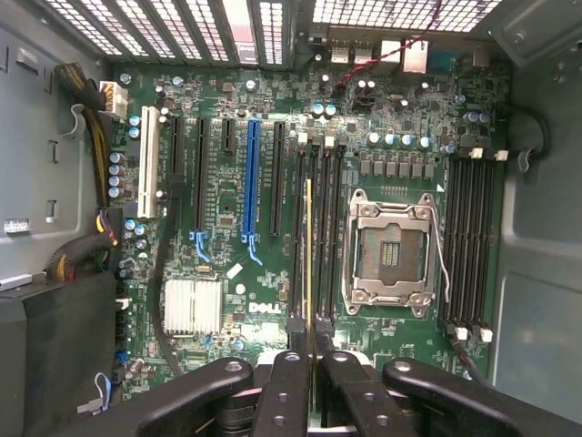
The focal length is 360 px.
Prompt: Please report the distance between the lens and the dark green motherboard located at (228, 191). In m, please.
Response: approximately 0.291 m

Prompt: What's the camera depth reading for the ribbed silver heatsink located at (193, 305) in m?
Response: approximately 0.289 m

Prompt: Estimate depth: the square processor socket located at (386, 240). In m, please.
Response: approximately 0.292 m

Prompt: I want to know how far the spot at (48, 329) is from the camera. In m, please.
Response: approximately 0.193 m

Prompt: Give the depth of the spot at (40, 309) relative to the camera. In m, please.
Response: approximately 0.187 m

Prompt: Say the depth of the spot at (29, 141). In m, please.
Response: approximately 0.207 m

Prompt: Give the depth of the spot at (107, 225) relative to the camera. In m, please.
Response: approximately 0.253 m

